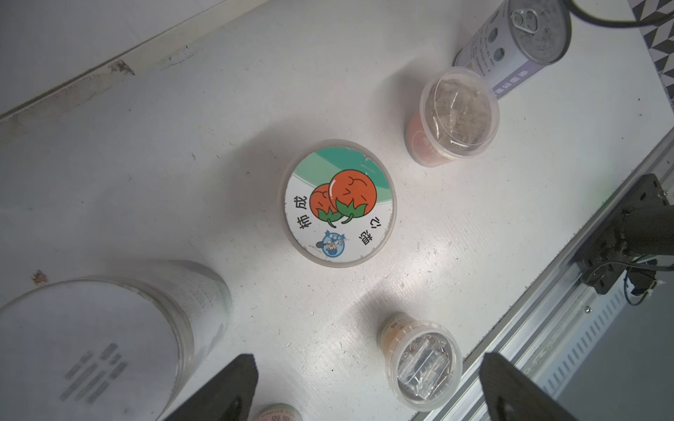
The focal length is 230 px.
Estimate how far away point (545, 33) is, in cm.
22.3
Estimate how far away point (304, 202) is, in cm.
15.7
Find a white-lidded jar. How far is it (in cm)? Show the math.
Location: (417, 345)
Opposite edges: (385, 370), (458, 349)
Span in the image = √((458 − 385)² + (370 − 349)²) = 76 px
Real span ≈ 6.9 cm
Depth = focal length × real span ÷ span in the image = 230 × 6.9 ÷ 76 = 20.9 cm
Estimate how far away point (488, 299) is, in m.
0.30
